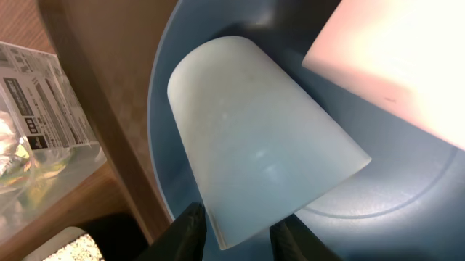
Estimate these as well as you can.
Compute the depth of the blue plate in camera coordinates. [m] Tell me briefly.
About 0.133 metres from the camera.
